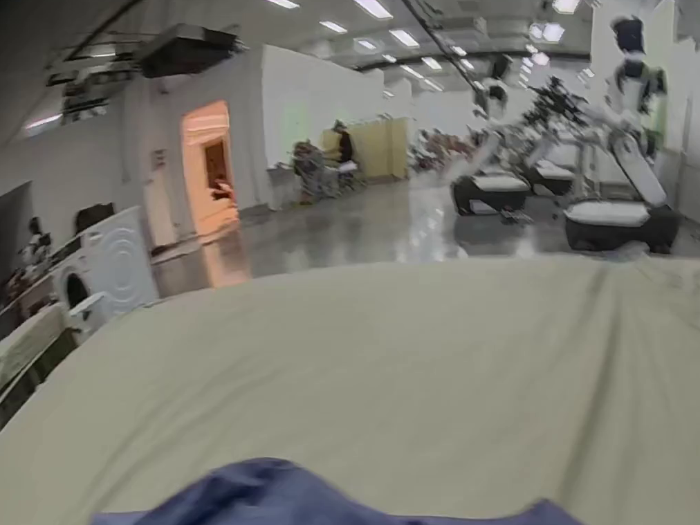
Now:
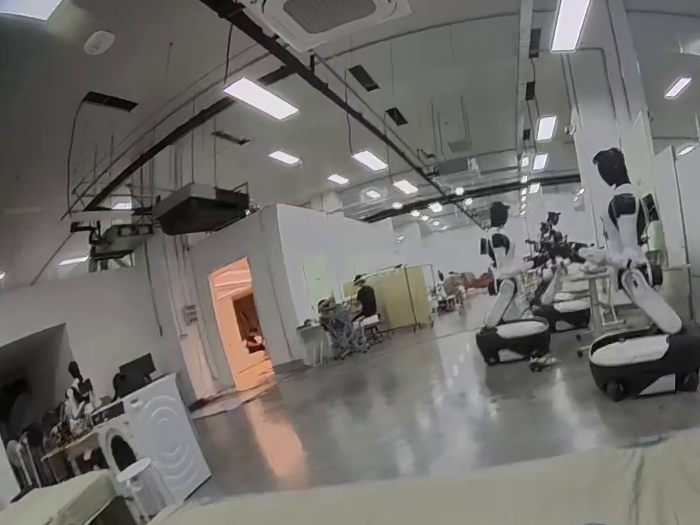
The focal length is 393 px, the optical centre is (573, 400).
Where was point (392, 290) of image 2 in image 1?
[371, 139]
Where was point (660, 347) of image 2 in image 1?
[639, 214]
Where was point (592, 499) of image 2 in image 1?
[549, 285]
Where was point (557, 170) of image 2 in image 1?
[568, 46]
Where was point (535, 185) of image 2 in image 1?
[543, 57]
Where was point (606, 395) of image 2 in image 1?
[575, 250]
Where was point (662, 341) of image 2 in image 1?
[642, 210]
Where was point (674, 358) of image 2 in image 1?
[650, 228]
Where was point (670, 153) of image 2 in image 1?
[692, 43]
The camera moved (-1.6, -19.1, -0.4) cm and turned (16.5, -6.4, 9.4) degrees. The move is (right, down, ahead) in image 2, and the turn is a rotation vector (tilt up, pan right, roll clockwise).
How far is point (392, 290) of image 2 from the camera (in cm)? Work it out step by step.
In image 1: (371, 139)
Lens distortion: too large to triangulate
Depth by eye ≈ 708.1 cm
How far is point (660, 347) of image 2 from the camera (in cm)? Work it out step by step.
In image 1: (639, 214)
Lens distortion: too large to triangulate
Depth by eye ≈ 232.0 cm
